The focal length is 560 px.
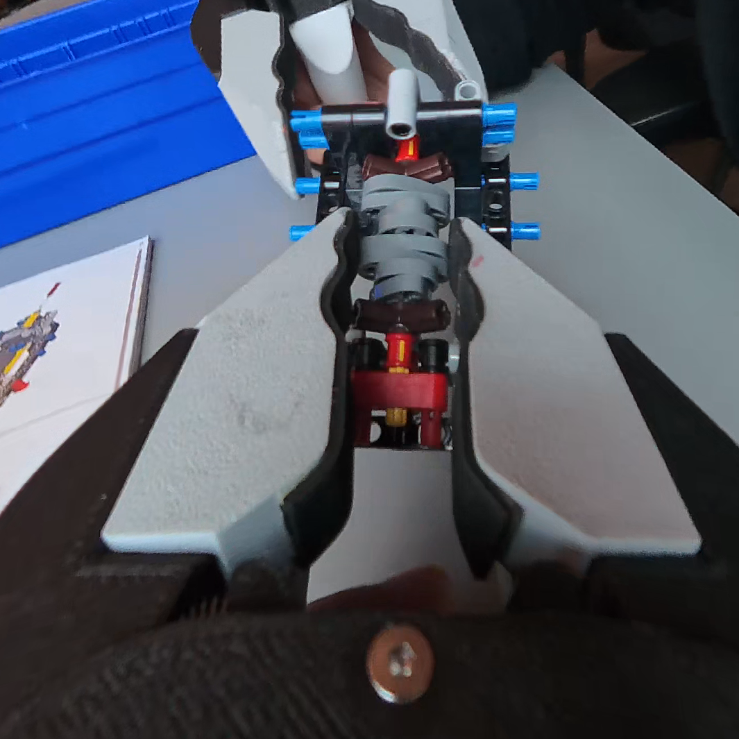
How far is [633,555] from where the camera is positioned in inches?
2.57

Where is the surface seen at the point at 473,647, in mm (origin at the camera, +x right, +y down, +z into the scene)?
(10, 24, 56)

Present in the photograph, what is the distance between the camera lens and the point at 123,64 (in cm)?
33.2

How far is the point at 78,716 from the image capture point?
0.054m

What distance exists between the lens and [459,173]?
0.142 metres

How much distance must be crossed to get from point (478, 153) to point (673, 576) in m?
0.104

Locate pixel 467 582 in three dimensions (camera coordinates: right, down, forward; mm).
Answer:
(31, 60, 179)

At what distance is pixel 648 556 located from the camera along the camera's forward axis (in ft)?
0.213

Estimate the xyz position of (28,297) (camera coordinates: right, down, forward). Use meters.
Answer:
(-0.201, -0.049, 0.346)

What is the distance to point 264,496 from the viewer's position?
0.073 metres

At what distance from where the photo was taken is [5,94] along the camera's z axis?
329mm

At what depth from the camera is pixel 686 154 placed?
36.4cm

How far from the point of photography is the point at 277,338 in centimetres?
9.4
